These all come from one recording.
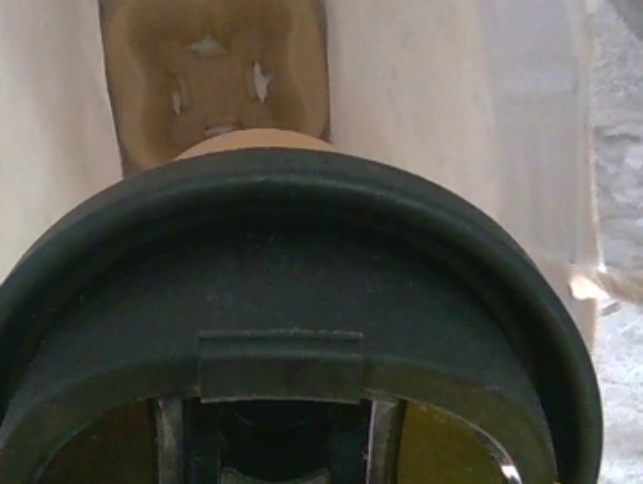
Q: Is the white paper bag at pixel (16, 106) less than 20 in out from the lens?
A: Yes
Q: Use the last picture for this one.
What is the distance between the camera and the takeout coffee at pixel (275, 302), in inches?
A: Roughly 2.9 in.
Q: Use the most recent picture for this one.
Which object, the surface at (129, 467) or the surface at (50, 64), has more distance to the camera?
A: The surface at (50, 64) is further away.
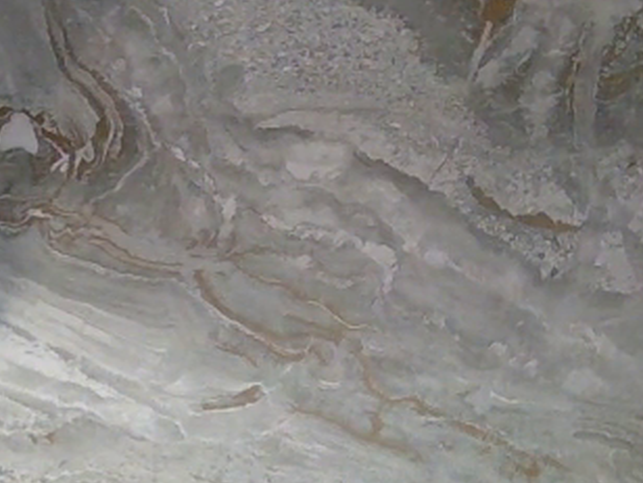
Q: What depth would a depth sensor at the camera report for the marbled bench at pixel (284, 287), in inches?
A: The camera is 11.7 in from the marbled bench at pixel (284, 287).
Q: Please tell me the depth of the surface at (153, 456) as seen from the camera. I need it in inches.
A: The camera is 11.7 in from the surface at (153, 456).
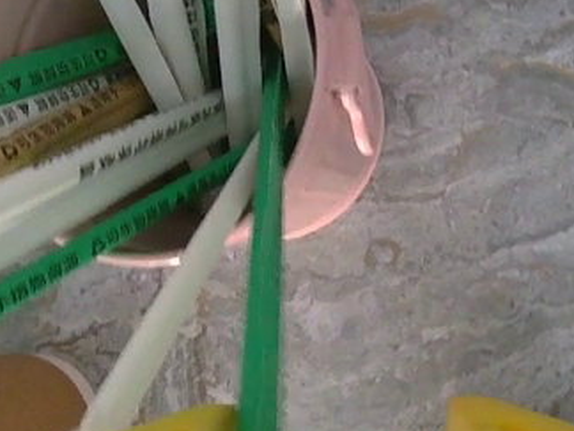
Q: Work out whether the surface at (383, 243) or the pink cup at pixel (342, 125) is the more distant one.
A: That's the surface at (383, 243).
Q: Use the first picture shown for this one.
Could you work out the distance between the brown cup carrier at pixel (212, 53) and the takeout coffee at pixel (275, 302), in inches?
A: Looks like 12.3 in.
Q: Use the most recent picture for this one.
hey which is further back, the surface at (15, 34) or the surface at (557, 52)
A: The surface at (557, 52), it's more distant.
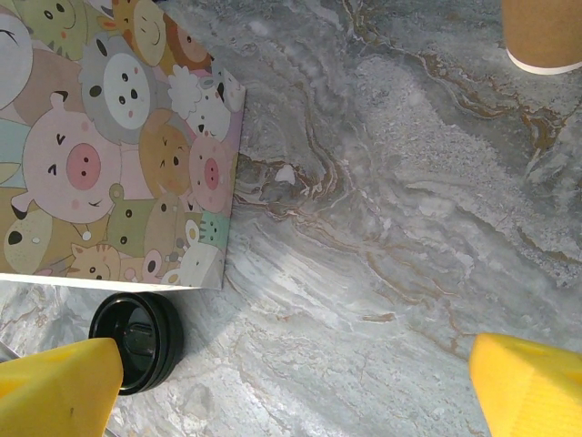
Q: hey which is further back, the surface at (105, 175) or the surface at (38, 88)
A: The surface at (105, 175), I'd say.
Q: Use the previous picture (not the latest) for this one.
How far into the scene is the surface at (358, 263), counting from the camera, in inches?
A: Maybe 10.6 in.
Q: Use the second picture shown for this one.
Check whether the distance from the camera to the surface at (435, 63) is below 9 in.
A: No
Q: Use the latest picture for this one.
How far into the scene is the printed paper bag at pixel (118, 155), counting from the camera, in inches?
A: Roughly 8.6 in.
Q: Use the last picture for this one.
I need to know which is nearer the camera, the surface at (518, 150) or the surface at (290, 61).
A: Going with the surface at (518, 150).
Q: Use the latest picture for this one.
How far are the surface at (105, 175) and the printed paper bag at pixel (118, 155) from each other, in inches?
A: The distance is about 0.7 in.
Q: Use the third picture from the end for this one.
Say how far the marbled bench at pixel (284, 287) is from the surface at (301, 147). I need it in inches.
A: Roughly 2.1 in.
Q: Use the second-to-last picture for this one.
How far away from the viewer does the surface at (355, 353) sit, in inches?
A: Maybe 10.6 in.
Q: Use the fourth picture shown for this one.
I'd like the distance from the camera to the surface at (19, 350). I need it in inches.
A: Looks like 17.7 in.
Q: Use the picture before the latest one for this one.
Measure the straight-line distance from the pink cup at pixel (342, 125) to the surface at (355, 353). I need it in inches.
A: Straight line: 4.7 in.
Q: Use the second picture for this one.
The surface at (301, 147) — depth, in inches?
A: About 12.0 in.
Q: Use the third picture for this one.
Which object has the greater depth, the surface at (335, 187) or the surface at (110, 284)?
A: The surface at (110, 284) lies farther out.
